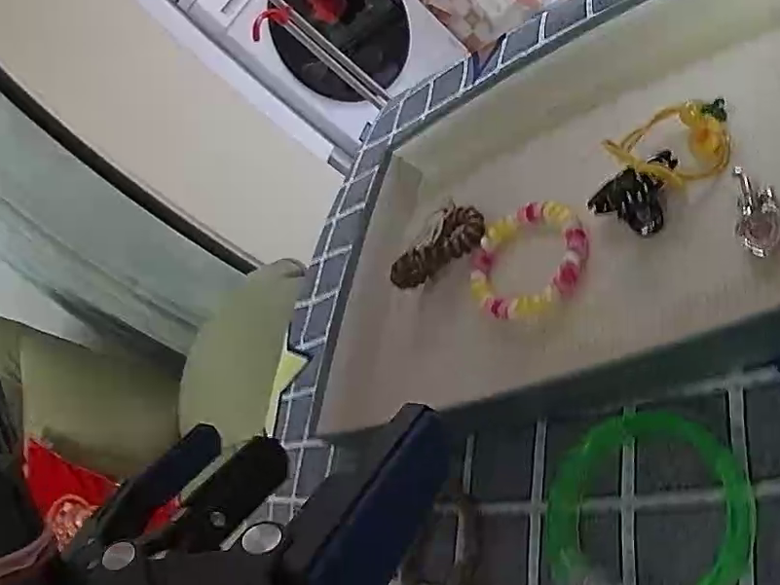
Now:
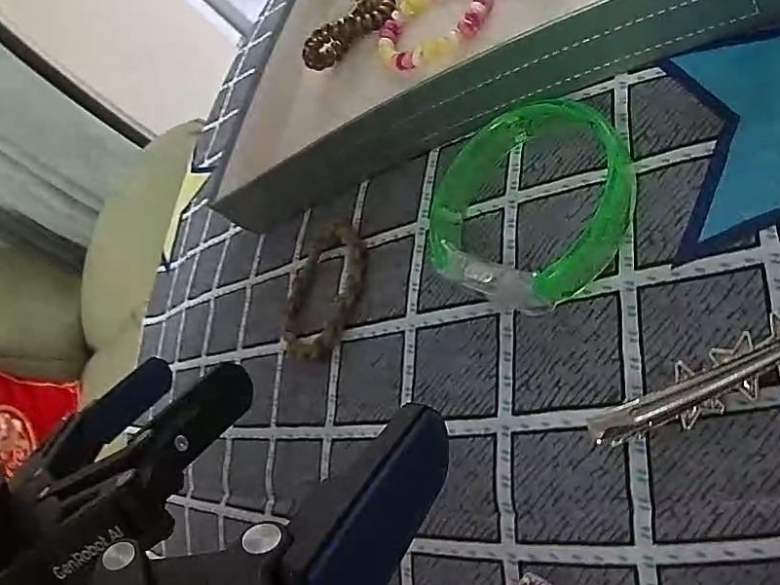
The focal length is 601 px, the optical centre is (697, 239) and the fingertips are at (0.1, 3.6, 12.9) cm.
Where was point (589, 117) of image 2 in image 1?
[705, 437]
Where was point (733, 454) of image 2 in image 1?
out of view
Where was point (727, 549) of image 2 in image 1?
out of view
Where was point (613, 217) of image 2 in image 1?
[733, 558]
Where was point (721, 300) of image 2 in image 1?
out of view
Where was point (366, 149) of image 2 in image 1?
[471, 424]
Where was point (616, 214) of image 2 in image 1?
[736, 555]
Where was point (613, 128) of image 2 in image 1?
[730, 446]
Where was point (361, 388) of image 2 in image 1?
out of view
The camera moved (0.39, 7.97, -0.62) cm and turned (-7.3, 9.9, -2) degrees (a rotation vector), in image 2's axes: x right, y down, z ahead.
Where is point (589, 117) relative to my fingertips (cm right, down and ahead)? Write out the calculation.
Match in image 1: (705, 437)
Lens distortion: small
With the camera's turn undone = (705, 437) rotated by (7.3, -9.9, 2) degrees = (596, 355)
Shift in y = 355 − 117 = 238 px
Pixels from centre = 355 − 239 = 116 px
Depth = (focal length × move down − pixels from centre × move ahead) ÷ shift = (601 × 7.97 − 116 × (-0.62)) ÷ 238 = (4789.97 − (-71.92)) ÷ 238 = 4861.89 ÷ 238 = 20.4 cm
Right of the camera ≈ -3.8 cm
Down from the camera ≈ -4.3 cm
From the fingertips = (right, down, depth) − fingertips = (-3.8, -4.3, 20.4) − (0.1, 3.6, 12.9) = (-3.9, -7.9, 7.5) cm
Would closing now pinch that exact spot? no
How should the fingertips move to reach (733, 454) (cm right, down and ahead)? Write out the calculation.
Match in image 1: out of view, so can't triangulate
Depth by eye ≈ 14.4 cm
Right of the camera ≈ 0.9 cm
Down from the camera ≈ 5.4 cm
From the fingertips = (right, down, depth) − fingertips = (0.9, 5.4, 14.4) − (0.1, 3.6, 12.9) = (0.8, 1.8, 1.5) cm
Would closing now pinch that exact spot? no
